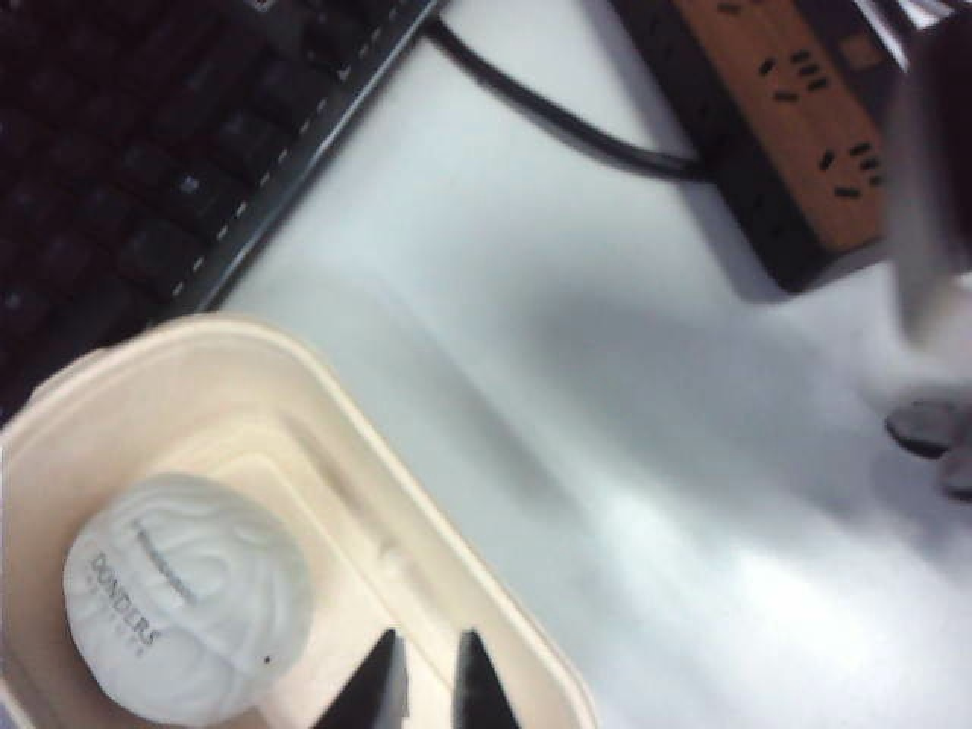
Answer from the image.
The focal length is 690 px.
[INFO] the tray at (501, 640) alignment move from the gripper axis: right 1 cm, down 8 cm
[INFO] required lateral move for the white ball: left
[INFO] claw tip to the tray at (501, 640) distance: 11 cm
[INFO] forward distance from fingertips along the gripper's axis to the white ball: 6 cm
